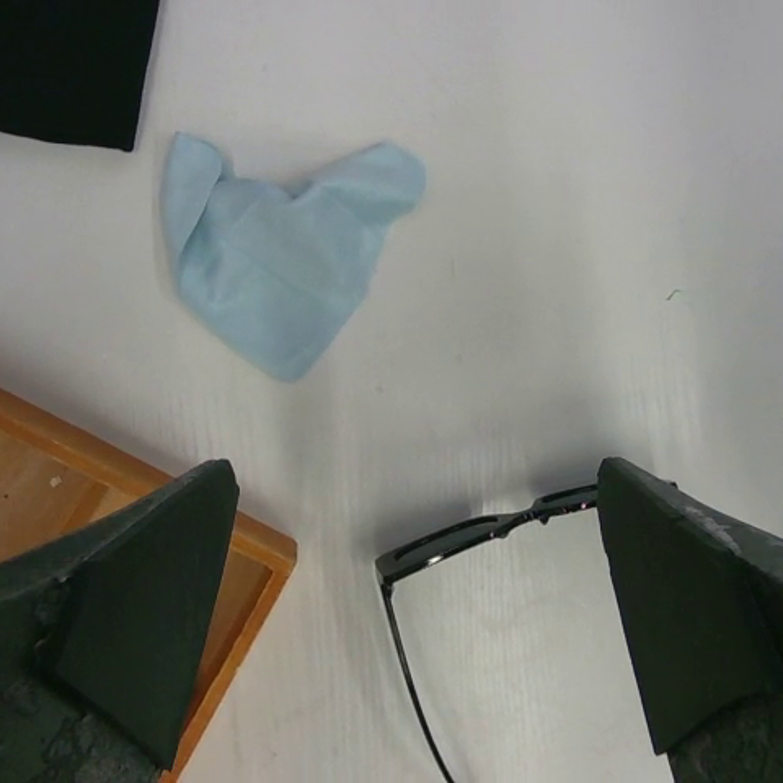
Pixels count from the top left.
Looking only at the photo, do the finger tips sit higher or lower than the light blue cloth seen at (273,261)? Lower.
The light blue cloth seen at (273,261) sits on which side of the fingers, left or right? Left.
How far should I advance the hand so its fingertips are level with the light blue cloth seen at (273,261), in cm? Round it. 15 centimeters.
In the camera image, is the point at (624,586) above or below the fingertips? Below.
